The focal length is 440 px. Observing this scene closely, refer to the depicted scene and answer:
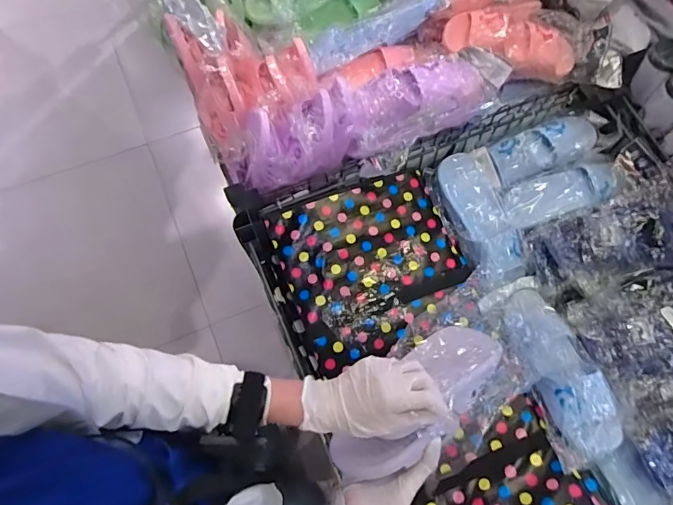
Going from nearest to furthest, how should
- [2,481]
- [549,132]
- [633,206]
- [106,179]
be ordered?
[2,481] → [633,206] → [549,132] → [106,179]

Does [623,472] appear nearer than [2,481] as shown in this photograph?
No

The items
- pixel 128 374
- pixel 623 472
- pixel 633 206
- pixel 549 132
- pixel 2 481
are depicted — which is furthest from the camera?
pixel 549 132

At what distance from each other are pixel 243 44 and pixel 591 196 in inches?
28.63

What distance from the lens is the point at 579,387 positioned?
67.2cm

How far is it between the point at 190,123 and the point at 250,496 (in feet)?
6.428

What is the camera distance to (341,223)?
33.25 inches

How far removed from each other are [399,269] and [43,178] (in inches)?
70.97

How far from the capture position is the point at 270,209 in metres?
0.840

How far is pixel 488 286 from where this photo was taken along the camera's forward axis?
2.524 ft

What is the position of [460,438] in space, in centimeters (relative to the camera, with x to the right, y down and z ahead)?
(21.4, 31.8, 73.4)

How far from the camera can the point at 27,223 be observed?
1965 mm

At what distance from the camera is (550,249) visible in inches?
30.76

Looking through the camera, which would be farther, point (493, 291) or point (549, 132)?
point (549, 132)

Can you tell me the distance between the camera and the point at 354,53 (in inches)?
36.05

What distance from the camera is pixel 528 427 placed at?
0.719m

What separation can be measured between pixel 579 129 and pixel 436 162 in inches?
12.74

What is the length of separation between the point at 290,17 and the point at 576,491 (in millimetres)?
964

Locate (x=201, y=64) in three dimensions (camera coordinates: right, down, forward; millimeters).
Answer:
(-232, -328, 812)

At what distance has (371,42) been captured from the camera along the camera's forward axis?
2.983 ft

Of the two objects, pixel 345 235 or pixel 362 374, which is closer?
pixel 362 374

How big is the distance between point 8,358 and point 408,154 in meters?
0.705

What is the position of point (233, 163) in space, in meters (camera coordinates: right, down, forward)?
(-0.183, -0.161, 0.833)
